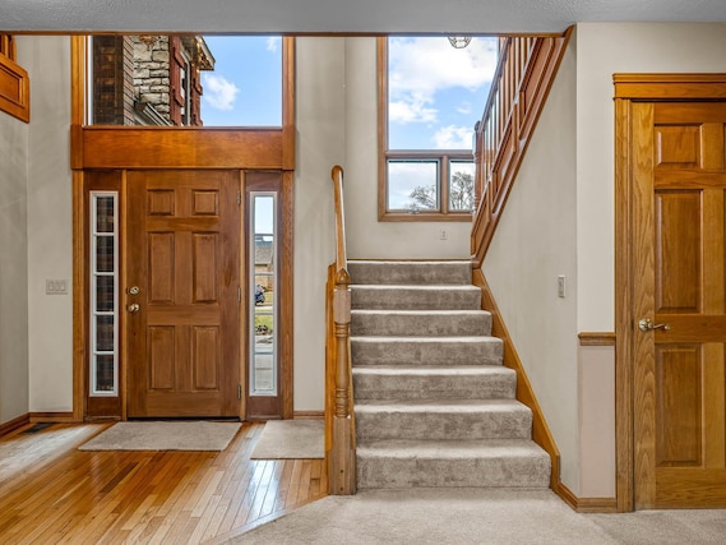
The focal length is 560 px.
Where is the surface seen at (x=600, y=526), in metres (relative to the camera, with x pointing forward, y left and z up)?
(2.59, -1.09, -1.16)

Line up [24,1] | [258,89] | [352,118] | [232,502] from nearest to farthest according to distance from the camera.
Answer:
1. [24,1]
2. [232,502]
3. [258,89]
4. [352,118]

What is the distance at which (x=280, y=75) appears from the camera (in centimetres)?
468

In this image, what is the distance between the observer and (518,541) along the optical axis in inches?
96.2

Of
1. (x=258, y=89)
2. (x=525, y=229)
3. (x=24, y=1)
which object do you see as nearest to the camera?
(x=24, y=1)

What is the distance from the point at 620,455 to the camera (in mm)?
2751

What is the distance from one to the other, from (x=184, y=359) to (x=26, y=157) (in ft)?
6.78

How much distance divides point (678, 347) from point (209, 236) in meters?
3.40

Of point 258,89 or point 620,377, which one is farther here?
point 258,89

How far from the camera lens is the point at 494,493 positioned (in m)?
2.94

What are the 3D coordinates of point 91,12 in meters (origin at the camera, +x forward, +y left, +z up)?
(2.53, 1.25, 1.19)

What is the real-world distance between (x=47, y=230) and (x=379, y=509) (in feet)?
11.6

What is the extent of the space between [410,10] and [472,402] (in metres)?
2.21

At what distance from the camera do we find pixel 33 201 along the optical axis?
4474mm

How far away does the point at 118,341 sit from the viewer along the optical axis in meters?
4.54

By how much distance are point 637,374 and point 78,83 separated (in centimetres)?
455

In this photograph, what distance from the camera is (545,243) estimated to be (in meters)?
3.11

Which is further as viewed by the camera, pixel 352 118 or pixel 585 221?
pixel 352 118

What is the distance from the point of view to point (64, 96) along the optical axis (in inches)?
177

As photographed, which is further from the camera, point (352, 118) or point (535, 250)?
point (352, 118)

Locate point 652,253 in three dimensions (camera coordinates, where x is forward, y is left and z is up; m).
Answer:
(2.78, -1.42, 0.09)

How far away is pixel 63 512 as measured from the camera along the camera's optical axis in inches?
108

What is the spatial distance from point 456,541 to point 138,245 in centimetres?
339
